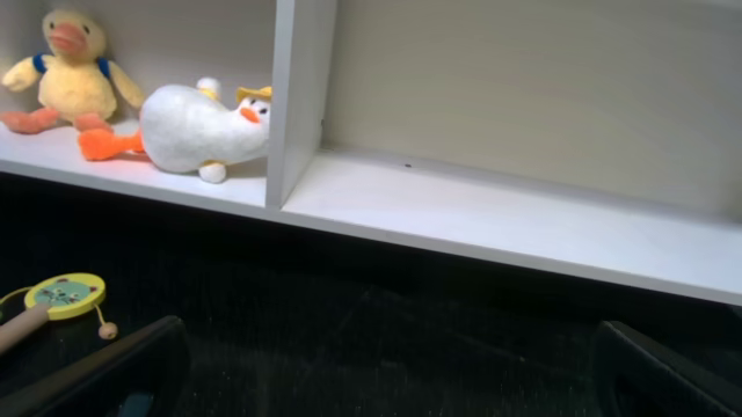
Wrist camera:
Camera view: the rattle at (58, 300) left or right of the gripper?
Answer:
left
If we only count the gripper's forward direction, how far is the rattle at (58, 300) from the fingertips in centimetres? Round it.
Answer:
around 14 centimetres
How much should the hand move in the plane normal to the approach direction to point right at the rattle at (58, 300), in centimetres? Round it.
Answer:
left: 24 centimetres and down: 12 centimetres
